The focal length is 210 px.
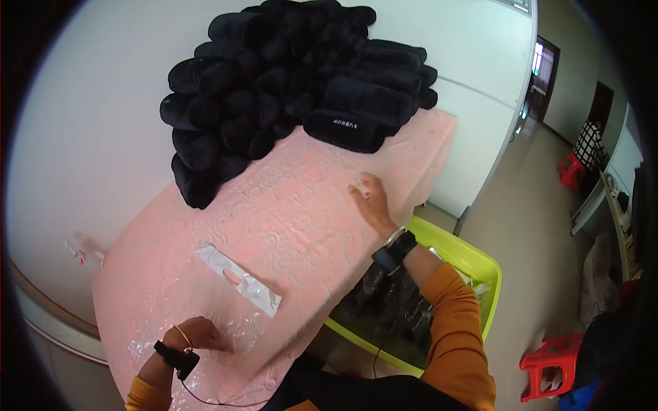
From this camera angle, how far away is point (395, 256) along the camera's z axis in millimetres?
384

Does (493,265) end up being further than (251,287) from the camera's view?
Yes

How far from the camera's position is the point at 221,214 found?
571 millimetres

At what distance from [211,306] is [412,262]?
44.4 centimetres

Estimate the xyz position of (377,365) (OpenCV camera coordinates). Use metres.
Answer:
(0.247, 0.746, 0.825)

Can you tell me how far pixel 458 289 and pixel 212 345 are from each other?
48.6 centimetres

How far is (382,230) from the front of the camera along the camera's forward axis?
40.6 cm

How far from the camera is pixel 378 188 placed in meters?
0.441

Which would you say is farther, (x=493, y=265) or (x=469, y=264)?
(x=469, y=264)

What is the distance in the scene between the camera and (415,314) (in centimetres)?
70.3

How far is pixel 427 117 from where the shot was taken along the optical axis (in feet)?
2.650

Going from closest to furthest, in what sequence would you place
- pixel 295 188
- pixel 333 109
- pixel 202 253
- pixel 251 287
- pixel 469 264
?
1. pixel 251 287
2. pixel 202 253
3. pixel 295 188
4. pixel 333 109
5. pixel 469 264

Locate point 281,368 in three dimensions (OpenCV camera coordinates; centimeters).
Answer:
(-11.8, 39.5, 42.5)

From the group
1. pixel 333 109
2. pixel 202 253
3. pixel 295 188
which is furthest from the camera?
pixel 333 109

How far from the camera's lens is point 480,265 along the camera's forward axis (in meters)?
0.721

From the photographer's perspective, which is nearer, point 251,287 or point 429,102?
point 251,287

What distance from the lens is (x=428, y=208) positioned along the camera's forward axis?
4.518 feet

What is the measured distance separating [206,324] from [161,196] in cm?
62.9

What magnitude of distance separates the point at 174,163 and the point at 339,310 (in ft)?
3.111

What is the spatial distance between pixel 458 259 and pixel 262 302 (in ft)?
2.819

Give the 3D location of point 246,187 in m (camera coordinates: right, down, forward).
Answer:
(-0.257, -0.089, 0.630)

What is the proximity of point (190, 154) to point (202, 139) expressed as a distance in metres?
0.054

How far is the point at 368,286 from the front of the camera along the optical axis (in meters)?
0.790
